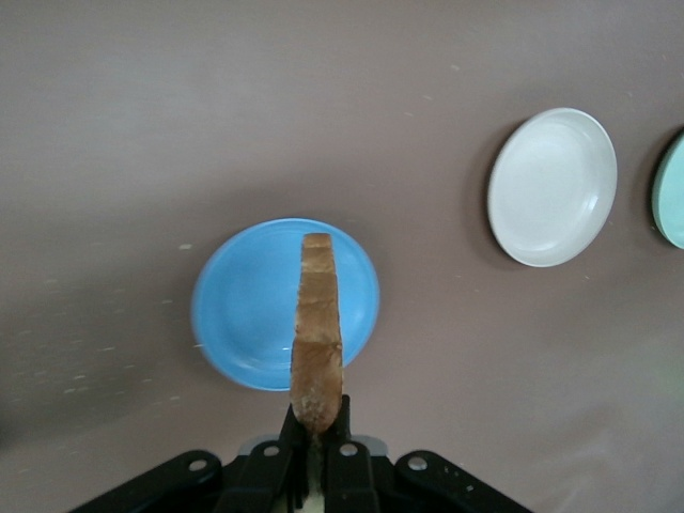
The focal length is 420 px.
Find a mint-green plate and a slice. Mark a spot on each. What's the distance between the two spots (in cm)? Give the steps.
Mint-green plate: pixel (668, 187), depth ~ 60.5 cm
Slice: pixel (316, 347), depth ~ 13.0 cm
Difference in the image plane ~ 50.4 cm
Depth difference = 60.5 - 13.0 = 47.5 cm
Distance = sqrt(difference in the image plane**2 + depth difference**2) = sqrt(50.4**2 + 47.5**2) = 69.3 cm
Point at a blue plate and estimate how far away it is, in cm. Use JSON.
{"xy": [248, 283], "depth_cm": 44.6}
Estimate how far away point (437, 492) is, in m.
0.097
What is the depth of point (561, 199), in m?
0.552
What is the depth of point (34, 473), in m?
0.432
